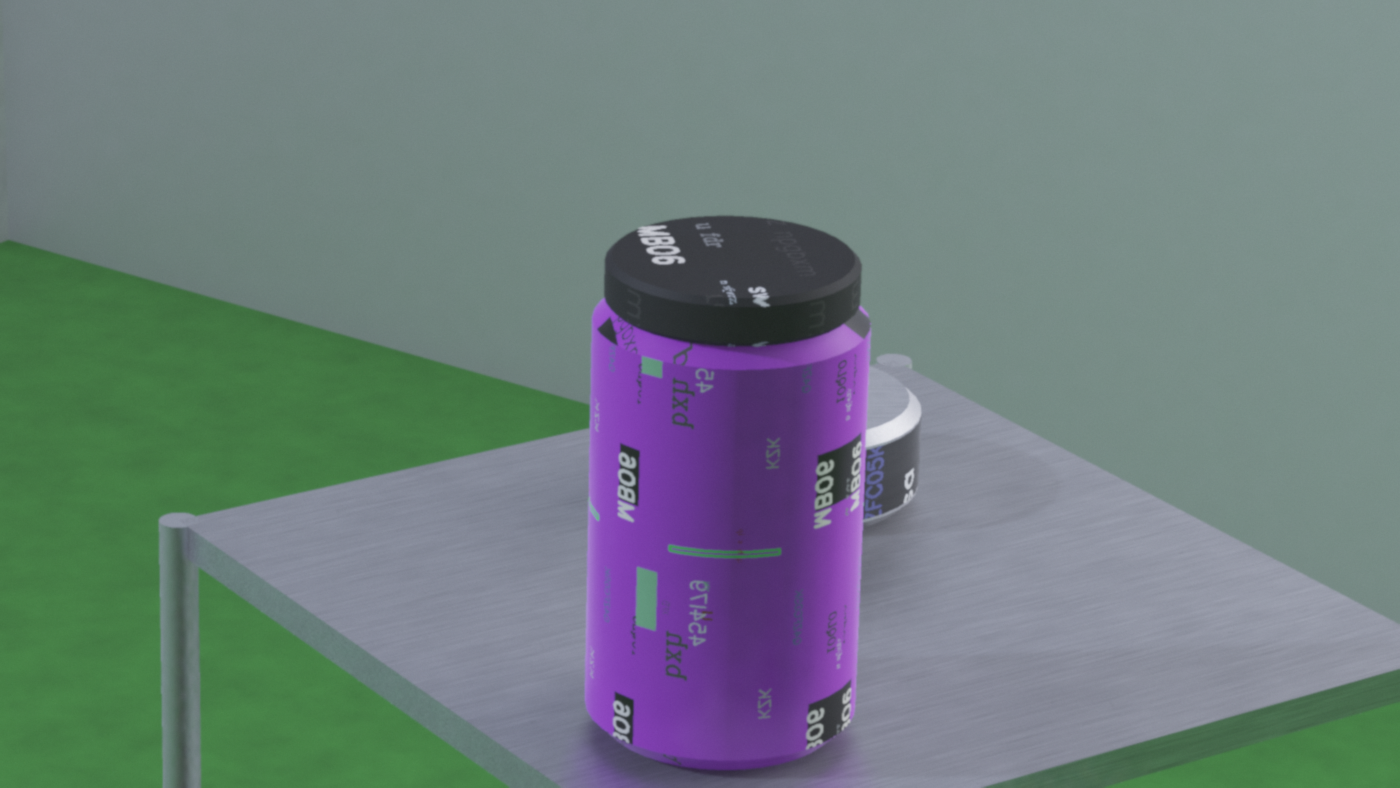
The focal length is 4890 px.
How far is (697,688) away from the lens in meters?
1.439

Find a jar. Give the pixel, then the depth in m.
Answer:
[726,491], 1.415 m

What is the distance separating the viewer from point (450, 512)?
1633mm

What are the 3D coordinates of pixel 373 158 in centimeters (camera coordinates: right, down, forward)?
(-34.1, -24.6, 510.8)

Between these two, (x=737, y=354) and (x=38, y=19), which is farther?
(x=38, y=19)

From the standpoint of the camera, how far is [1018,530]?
64.24 inches

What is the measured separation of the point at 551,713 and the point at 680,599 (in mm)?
80

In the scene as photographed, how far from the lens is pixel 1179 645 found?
154.8 centimetres

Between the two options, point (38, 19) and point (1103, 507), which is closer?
point (1103, 507)

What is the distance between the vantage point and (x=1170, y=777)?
13.930 ft

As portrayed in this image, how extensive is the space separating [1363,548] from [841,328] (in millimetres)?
3174

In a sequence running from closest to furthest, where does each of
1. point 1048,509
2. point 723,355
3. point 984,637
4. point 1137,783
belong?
1. point 723,355
2. point 984,637
3. point 1048,509
4. point 1137,783

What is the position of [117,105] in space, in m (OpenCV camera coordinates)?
(-0.631, -0.313, 5.300)

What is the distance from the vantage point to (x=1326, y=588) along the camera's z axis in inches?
62.72

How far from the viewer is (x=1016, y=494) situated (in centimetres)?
166.1

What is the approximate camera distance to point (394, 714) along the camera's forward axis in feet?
14.188

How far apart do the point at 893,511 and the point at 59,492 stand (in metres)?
3.221

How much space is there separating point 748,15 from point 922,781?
3.358 m
